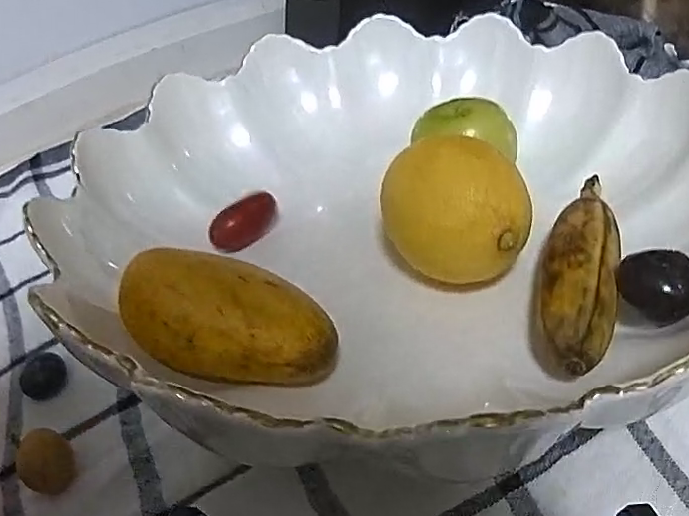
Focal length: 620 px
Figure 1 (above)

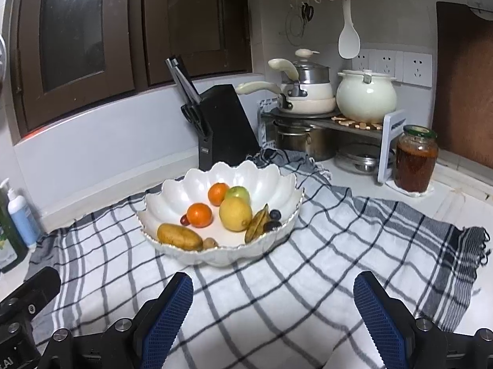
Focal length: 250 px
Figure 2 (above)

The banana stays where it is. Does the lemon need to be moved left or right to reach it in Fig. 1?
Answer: Right
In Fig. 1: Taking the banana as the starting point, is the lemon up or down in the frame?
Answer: Up
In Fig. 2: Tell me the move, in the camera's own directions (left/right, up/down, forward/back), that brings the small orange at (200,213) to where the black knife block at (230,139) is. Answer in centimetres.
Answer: Right by 1.5 centimetres, up by 18.5 centimetres, forward by 20.3 centimetres
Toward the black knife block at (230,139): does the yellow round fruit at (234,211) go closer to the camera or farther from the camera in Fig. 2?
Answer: Farther
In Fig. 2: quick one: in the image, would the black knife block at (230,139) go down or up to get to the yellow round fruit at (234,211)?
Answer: Down
